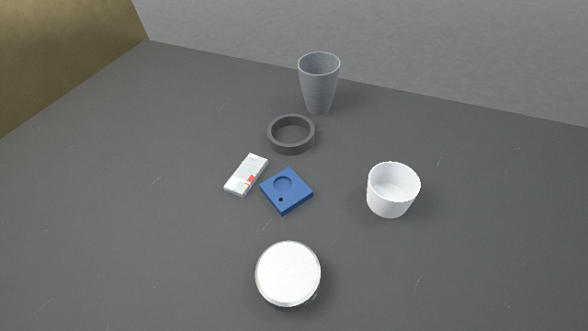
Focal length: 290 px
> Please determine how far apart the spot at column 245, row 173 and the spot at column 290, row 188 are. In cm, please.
8.7
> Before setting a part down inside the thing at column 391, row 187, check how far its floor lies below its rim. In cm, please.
4.9
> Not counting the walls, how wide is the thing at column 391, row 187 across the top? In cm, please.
7.1
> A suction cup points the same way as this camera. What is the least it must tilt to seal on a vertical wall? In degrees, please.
50
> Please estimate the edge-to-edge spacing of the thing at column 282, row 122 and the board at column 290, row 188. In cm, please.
3.7
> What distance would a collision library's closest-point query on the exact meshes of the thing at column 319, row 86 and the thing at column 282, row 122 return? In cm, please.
3.1
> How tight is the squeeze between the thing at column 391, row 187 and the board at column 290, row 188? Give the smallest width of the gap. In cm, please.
8.5
